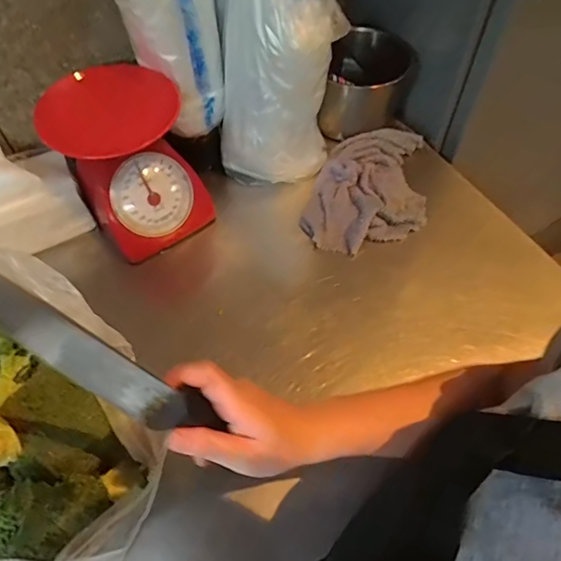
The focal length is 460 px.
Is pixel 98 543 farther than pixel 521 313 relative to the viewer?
No

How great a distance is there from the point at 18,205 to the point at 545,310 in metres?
0.663

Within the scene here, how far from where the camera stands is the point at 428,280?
0.582m

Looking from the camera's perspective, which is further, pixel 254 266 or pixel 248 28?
pixel 254 266

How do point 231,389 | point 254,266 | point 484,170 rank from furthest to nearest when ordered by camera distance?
point 484,170 > point 254,266 > point 231,389

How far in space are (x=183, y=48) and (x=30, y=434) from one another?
438 mm

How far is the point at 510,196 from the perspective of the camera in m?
1.134

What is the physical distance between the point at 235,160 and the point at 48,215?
0.260m

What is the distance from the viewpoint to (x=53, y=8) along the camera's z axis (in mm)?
516

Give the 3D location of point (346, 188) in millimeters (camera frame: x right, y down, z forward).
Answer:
(94, -132, 655)

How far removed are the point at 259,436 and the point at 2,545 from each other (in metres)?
0.228

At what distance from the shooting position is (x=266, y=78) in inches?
21.14

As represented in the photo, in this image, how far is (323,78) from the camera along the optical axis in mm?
555

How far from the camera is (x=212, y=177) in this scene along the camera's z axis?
0.724 metres

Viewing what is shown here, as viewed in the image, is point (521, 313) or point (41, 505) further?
point (521, 313)

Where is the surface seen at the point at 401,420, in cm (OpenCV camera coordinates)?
(9.8, 11.2, 37.0)

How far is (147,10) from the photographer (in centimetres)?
48.7

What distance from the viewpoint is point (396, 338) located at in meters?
0.556

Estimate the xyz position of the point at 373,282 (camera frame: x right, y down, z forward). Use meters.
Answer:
(0.120, 0.003, 0.591)

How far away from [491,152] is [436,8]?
441mm

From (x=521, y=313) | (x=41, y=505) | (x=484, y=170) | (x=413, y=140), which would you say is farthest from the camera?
(x=484, y=170)

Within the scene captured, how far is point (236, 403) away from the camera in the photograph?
30.2 cm

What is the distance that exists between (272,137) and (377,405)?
0.384m
